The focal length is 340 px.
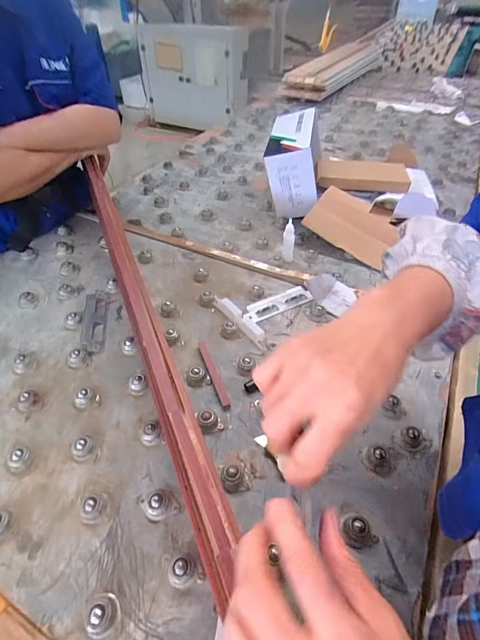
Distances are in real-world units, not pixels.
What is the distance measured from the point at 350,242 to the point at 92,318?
20.10 inches

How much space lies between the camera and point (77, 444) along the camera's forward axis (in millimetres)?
420

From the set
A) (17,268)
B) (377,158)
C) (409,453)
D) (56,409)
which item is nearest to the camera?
(409,453)

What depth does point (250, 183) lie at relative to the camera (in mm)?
950

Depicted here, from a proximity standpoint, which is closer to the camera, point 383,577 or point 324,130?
point 383,577

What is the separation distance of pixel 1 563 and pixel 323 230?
27.23 inches

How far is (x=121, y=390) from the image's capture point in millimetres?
491

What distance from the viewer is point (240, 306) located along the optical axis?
1.952 ft

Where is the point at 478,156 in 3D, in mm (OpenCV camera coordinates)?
(743, -511, 1069)

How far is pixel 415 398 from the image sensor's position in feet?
1.573

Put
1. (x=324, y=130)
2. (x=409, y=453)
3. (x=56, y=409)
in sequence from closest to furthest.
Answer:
(x=409, y=453) → (x=56, y=409) → (x=324, y=130)

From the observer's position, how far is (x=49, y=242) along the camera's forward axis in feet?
2.484

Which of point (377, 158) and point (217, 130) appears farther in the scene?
point (217, 130)

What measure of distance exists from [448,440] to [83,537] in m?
0.460

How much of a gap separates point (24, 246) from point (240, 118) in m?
0.979

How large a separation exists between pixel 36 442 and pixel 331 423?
407 millimetres

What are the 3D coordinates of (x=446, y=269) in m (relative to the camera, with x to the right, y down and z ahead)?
(0.161, -0.039, 0.268)

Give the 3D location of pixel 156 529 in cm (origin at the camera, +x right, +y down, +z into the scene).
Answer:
(-9.1, 22.6, 37.0)

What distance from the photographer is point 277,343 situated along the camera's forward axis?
546mm

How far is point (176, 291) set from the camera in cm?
63.8

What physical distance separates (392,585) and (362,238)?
56.8 cm

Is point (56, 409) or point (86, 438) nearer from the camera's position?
point (86, 438)

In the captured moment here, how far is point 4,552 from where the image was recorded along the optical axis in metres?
0.359
